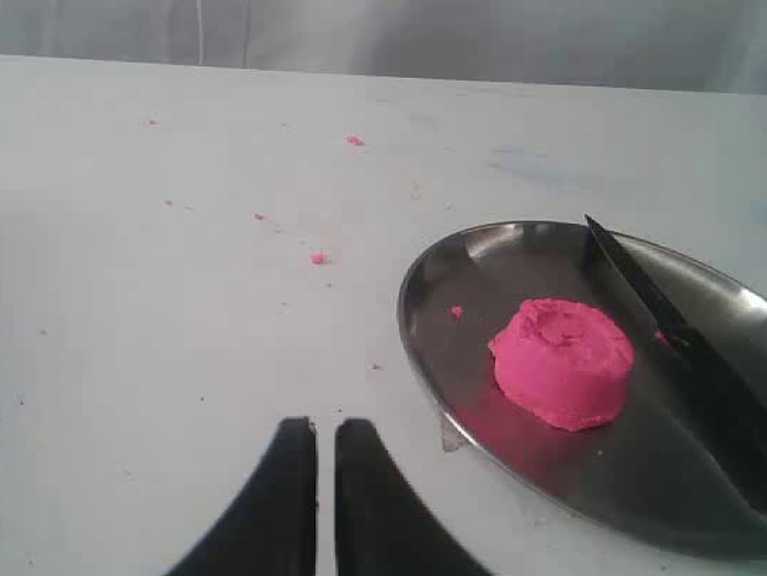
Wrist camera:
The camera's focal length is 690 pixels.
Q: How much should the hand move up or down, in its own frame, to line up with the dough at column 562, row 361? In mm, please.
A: Shift 84 mm down.
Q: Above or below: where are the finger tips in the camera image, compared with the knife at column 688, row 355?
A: In the camera image, the finger tips are below the knife at column 688, row 355.
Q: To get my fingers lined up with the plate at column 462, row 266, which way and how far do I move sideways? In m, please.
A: Something like 0.09 m right.
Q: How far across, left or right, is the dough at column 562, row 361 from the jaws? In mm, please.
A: Close to 117 mm right.
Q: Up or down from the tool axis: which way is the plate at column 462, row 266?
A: Go down.
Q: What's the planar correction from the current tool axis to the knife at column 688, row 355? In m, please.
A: Go 0.21 m right and 0.11 m down.
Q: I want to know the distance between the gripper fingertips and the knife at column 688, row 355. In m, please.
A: Around 0.34 m to the knife at column 688, row 355.
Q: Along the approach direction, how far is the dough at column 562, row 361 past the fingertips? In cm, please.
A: Around 21 cm to go.
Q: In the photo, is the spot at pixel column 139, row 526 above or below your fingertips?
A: In the photo, the spot at pixel column 139, row 526 is below the fingertips.
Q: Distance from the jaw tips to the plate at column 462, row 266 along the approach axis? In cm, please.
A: Close to 32 cm.
